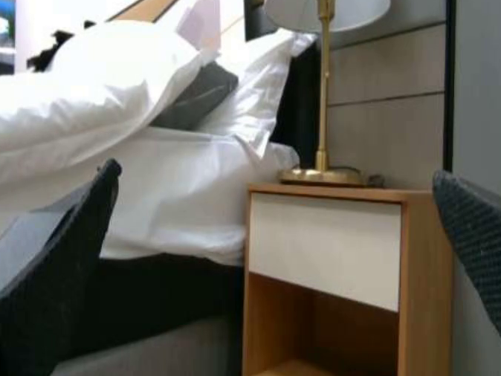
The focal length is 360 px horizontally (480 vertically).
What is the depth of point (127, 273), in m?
0.733
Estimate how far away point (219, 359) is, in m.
0.928
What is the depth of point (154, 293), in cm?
78.7
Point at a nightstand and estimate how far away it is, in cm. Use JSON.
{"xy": [349, 280], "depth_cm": 69.8}
